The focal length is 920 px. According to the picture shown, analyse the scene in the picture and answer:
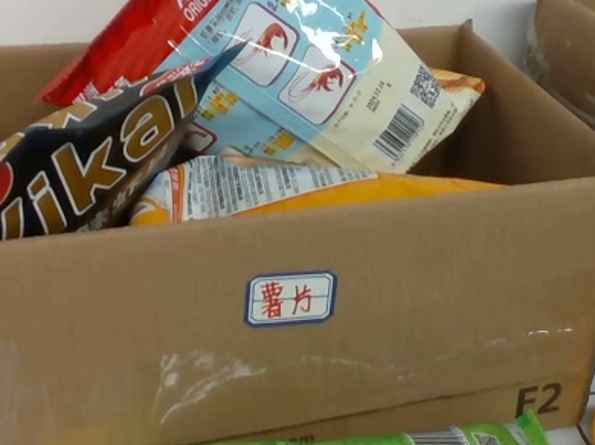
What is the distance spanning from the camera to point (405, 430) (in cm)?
43.7

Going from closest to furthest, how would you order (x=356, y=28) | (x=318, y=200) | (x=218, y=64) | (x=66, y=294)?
(x=66, y=294) → (x=218, y=64) → (x=318, y=200) → (x=356, y=28)

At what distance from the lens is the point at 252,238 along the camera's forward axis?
362 mm

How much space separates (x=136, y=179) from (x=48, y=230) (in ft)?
0.159

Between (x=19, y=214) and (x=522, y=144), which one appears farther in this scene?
(x=522, y=144)

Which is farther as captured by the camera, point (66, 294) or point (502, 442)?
point (502, 442)

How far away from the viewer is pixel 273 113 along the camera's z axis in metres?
0.469

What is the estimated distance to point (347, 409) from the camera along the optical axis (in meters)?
0.420

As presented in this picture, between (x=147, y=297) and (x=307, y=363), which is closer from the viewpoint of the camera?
(x=147, y=297)

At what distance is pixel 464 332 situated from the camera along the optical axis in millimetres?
417

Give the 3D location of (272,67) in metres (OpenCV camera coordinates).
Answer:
(-0.013, -0.077, 0.457)

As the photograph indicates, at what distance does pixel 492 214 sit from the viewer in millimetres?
387

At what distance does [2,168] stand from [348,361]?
0.539ft

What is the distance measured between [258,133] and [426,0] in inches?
6.49

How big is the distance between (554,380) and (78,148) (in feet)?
0.835

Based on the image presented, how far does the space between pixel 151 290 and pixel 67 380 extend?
0.167 feet

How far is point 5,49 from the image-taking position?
1.684 ft

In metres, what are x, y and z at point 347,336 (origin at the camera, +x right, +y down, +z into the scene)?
(0.021, 0.049, 0.398)

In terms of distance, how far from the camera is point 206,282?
365mm

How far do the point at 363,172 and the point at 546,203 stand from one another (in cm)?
9.6

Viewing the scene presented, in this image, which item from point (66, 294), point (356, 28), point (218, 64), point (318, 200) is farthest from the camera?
point (356, 28)

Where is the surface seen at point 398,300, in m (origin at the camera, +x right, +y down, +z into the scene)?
(0.044, 0.034, 0.396)

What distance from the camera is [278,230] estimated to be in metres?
0.363
